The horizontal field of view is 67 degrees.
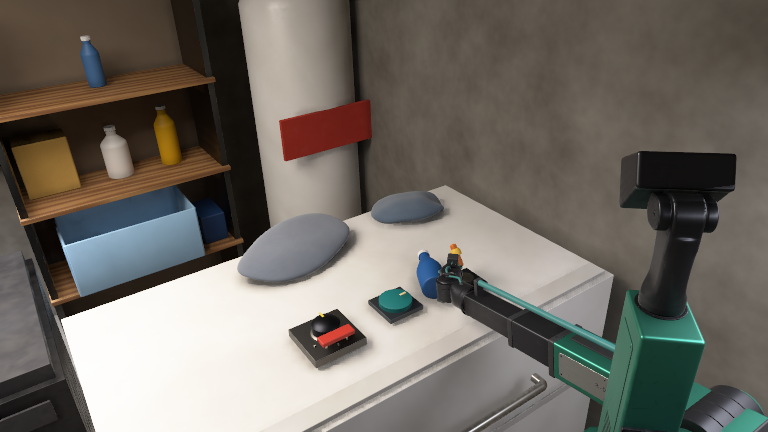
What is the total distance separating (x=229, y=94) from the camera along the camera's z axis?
3402 mm

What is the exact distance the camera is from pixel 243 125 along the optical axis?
3.526 meters

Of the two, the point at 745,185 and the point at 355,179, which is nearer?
the point at 745,185

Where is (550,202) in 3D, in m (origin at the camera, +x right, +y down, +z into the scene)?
(0.596, -0.048, 2.079)

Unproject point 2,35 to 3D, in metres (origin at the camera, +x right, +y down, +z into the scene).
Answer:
(-1.636, -0.774, 2.490)

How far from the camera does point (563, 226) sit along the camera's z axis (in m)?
2.062

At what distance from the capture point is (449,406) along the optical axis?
5.269 feet

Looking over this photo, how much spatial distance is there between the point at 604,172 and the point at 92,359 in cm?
161.1

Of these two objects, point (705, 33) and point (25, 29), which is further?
point (25, 29)

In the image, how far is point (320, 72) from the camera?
2686mm

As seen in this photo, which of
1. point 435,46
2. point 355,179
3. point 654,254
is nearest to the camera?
point 654,254

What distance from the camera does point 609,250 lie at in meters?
1.922

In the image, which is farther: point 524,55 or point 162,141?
point 162,141

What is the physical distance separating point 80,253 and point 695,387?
8.188 ft

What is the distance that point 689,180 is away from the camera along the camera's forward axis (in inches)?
29.15

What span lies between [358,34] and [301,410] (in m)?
1.948

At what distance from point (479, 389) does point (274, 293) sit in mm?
689

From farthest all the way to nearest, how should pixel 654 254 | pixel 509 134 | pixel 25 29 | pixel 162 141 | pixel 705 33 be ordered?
pixel 162 141 → pixel 25 29 → pixel 509 134 → pixel 705 33 → pixel 654 254

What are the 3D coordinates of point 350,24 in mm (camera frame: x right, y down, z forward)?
(-163, -929, 2816)

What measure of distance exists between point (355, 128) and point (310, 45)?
0.479m

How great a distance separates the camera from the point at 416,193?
225.9 centimetres

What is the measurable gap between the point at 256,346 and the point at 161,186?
1437 millimetres

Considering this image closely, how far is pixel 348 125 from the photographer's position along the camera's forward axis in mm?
2873
